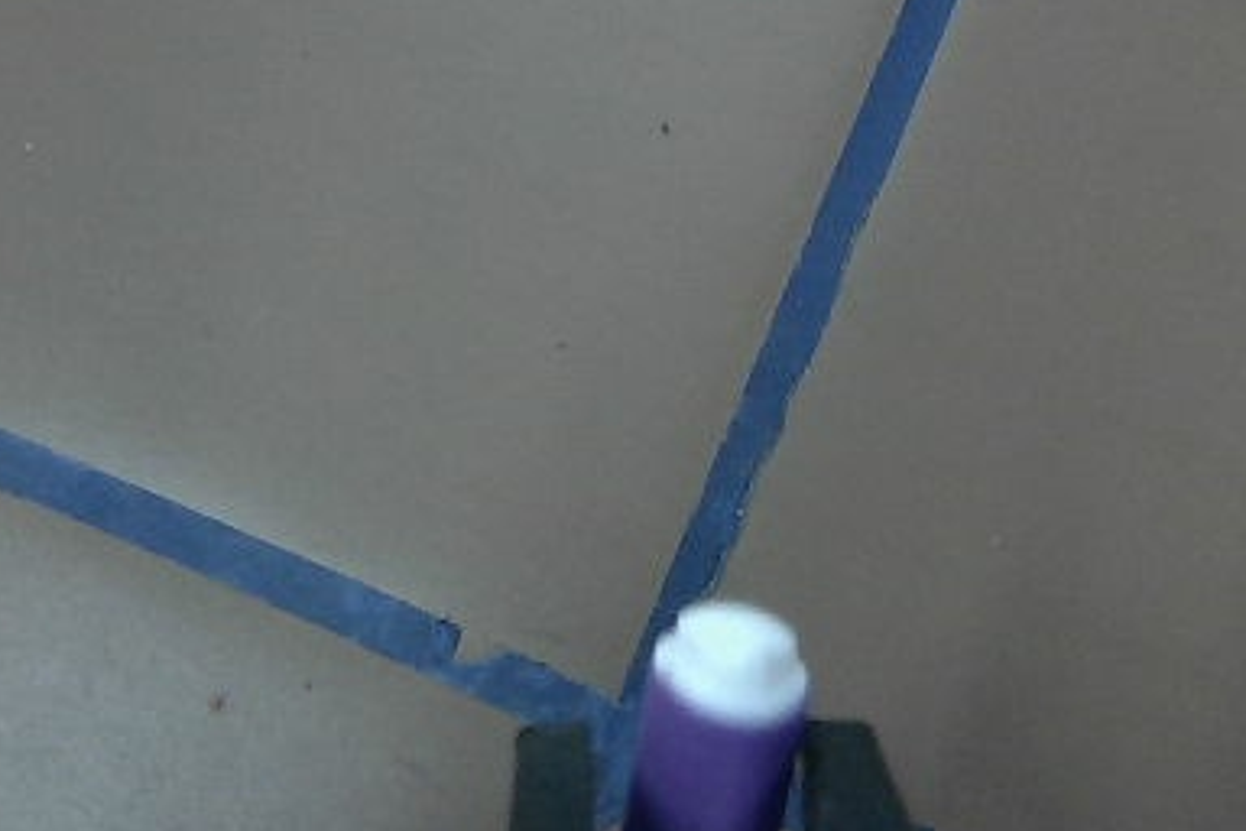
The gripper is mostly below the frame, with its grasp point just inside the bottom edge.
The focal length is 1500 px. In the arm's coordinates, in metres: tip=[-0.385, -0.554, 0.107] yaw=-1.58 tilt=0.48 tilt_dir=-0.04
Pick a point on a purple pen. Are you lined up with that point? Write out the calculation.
Purple pen: at (725, 693)
Spot straight below the gripper: (696, 815)
Error right in the picture ≈ 0.002 m
Error up in the picture ≈ 0.011 m
Picture right, in the arm's axes = (cos(yaw), sin(yaw)) = (cos(-1.58), sin(-1.58)) = (-0.009, -1.000)
Picture up, in the arm's axes = (-sin(yaw), cos(yaw)) = (1.000, -0.009)
Move = error right × picture right + error up × picture up = 0.002 × (-0.009, -1.000) + 0.011 × (1.000, -0.009) = (0.011, -0.002) m
Goal = tip + move = (-0.385, -0.554) + (0.011, -0.002) = (-0.374, -0.556) m
Distance to move = √(0.011² + (-0.002)²) = 0.011 m
Lined up (within 0.02 m)? 0.011 < 0.02, so yes
